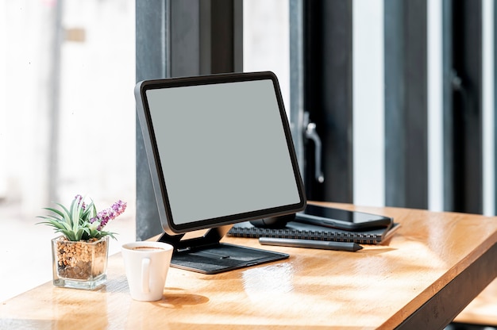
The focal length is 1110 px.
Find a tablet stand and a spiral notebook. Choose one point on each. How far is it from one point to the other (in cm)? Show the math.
Tablet stand: at (214, 252), depth: about 151.7 cm
Spiral notebook: at (313, 232), depth: about 161.4 cm
Difference across the image: about 14.1 cm
Depth difference = 161.4 - 151.7 = 9.7 cm
Distance = sqrt(difference across the image^2 + depth difference^2) = sqrt(14.1^2 + 9.7^2) = 17.1 cm
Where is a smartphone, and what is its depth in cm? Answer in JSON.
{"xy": [342, 218], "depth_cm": 168.6}
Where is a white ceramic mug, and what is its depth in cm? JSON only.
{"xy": [147, 268], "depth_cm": 130.2}
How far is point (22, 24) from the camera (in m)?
1.550
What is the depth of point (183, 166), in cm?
144.6
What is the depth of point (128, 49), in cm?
178.0
